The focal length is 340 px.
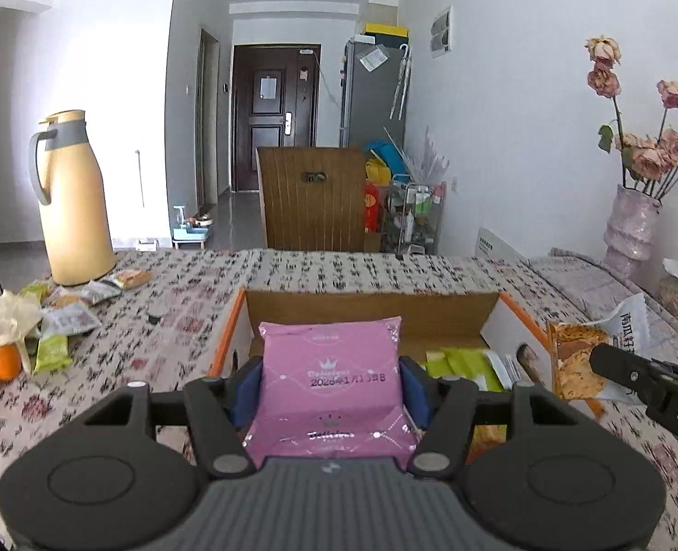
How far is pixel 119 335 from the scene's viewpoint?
0.38m

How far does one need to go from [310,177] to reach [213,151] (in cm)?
297.7

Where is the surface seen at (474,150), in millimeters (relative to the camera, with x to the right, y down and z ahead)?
(712, -652, 1616)

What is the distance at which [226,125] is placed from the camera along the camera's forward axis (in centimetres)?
398.7

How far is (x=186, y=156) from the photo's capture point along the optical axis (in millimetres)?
2859

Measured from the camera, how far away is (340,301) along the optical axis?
39.7cm

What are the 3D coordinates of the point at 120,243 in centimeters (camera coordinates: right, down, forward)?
(-187.4, -28.3, 250.8)

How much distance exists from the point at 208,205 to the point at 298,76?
215.4cm

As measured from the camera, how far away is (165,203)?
2.49 meters

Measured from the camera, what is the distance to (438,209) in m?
2.07

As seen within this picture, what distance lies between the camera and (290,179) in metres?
1.13

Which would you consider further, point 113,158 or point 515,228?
point 113,158

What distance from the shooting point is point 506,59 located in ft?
3.89

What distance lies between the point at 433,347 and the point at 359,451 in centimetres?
32.7

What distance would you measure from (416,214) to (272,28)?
11.912 ft

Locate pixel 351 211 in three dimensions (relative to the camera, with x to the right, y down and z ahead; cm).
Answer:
(4.5, -23.2, 123.4)

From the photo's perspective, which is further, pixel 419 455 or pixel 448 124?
pixel 448 124

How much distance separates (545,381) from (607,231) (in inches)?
22.44

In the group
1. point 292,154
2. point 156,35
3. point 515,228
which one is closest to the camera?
point 292,154

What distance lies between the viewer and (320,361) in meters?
0.13

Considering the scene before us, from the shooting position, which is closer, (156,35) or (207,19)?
(156,35)

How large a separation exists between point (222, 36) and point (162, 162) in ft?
7.44

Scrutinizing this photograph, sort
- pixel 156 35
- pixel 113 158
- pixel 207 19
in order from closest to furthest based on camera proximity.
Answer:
pixel 156 35, pixel 113 158, pixel 207 19
